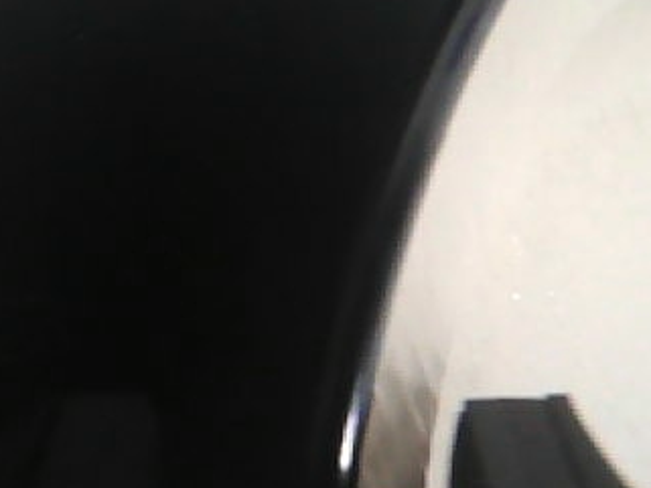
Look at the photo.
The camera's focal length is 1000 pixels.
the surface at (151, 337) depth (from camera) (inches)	5.3
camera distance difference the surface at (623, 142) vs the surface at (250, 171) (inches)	0.9
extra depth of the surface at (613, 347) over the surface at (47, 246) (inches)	2.3
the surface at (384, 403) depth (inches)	4.2
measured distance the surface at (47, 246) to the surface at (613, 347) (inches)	4.1
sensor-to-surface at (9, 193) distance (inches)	4.7
